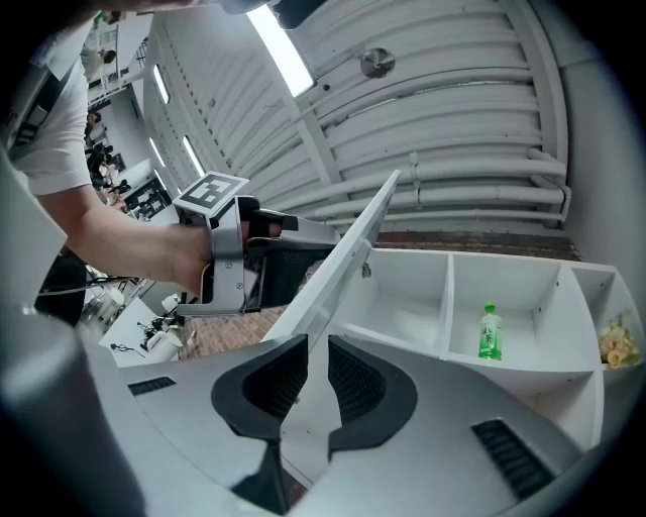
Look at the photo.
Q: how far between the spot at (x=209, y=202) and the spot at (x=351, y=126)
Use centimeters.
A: Roughly 151.0cm.
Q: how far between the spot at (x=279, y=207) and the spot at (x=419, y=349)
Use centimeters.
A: Roughly 180.7cm.
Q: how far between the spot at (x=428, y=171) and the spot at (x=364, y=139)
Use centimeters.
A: Roughly 69.7cm.
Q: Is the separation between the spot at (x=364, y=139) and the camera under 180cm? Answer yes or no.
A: Yes.
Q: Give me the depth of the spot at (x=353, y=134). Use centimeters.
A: Roughly 111.3cm.
